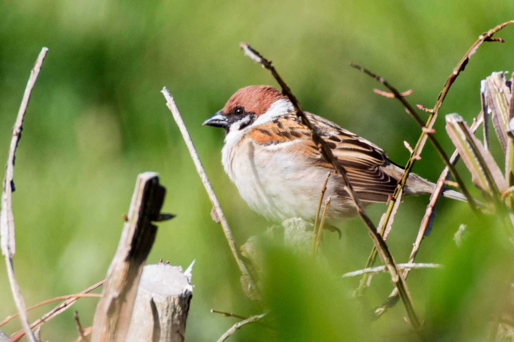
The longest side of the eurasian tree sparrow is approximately 13 cm.
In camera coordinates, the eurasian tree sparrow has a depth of 41 cm.
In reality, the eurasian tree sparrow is 5 cm wide.
